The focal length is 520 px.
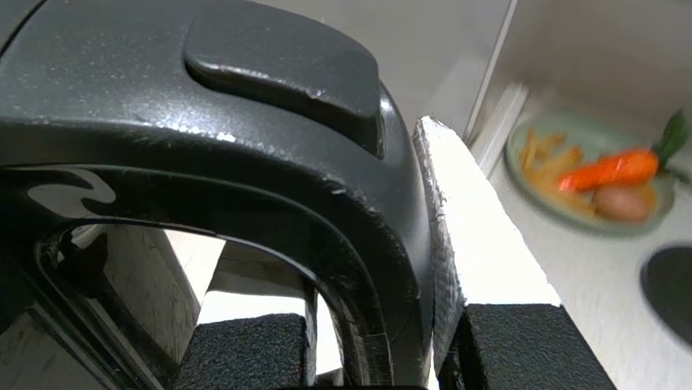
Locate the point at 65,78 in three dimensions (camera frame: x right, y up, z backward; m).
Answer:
(-0.036, 0.015, -0.064)

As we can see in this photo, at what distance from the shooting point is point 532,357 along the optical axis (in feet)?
0.24

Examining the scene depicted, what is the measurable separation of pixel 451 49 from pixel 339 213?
0.26 metres

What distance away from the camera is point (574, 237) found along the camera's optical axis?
1.940ft

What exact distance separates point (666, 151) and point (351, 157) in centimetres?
68.5

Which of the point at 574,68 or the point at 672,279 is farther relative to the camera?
the point at 574,68

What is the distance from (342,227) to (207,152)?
2.1 cm

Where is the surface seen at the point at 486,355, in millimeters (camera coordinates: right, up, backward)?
(19, -22, -72)

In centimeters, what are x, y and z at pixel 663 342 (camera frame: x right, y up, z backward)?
(29.9, -13.9, -50.9)

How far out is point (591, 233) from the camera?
600 millimetres

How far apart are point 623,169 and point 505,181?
133mm

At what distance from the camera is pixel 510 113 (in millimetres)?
677

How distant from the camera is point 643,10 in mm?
613

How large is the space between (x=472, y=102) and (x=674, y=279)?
14.44 inches

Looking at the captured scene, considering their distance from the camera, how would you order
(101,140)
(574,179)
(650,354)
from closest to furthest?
(101,140) < (650,354) < (574,179)

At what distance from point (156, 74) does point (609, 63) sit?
71.8 cm

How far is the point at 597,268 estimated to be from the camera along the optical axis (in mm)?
564

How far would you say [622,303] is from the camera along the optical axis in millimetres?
536

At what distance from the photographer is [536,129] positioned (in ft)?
2.29

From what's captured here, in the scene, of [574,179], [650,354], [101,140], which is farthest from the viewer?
[574,179]

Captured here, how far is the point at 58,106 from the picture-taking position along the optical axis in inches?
2.40

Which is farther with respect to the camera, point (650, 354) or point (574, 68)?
point (574, 68)

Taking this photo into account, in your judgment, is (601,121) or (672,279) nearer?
(672,279)
